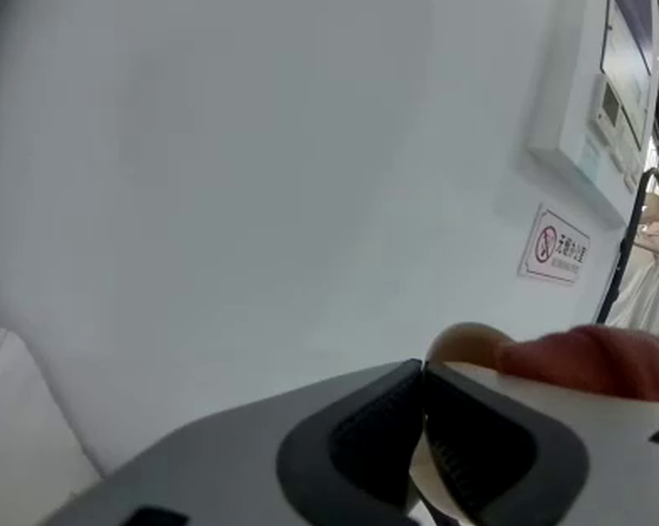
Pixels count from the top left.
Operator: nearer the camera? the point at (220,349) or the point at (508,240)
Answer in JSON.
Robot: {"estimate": "point at (220,349)"}
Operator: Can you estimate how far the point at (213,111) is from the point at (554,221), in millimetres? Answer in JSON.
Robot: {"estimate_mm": 465}
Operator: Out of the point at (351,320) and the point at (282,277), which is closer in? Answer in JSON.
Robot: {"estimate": "point at (282,277)"}
